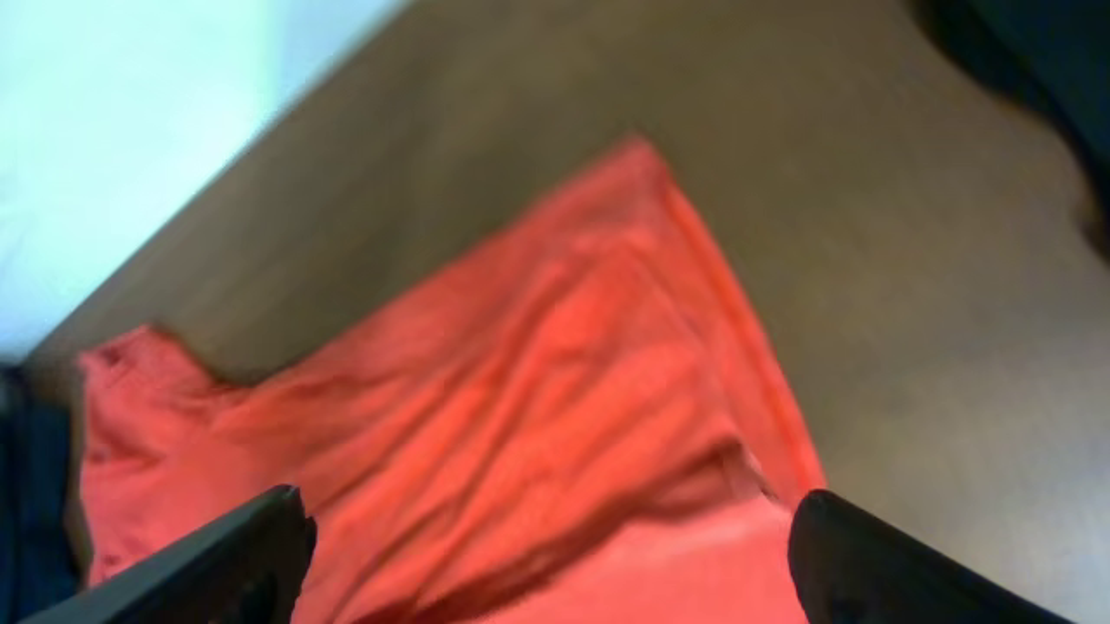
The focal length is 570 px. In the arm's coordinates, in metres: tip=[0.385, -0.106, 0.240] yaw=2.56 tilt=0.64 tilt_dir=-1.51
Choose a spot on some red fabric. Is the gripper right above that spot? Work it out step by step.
Red fabric: pixel (548, 406)
Going straight down, the gripper lands at: (731, 400)
Gap right in the image ≈ -0.113 m
Gap up in the image ≈ -0.008 m
Image right, in the arm's axes = (cos(yaw), sin(yaw)) = (cos(2.56), sin(2.56)) = (-0.836, 0.549)
Image up, in the arm's axes = (-sin(yaw), cos(yaw)) = (-0.549, -0.836)
Move = gap right × image right + gap up × image up = -0.113 × (-0.836, 0.549) + (-0.008) × (-0.549, -0.836) = (0.099, -0.055) m
New position = tip + move = (0.385, -0.106) + (0.099, -0.055) = (0.484, -0.161) m
Length of the move = √(0.099² + (-0.055)²) = 0.113 m
Lined up (within 0.02 m)? 0.113 ≥ 0.02, so no
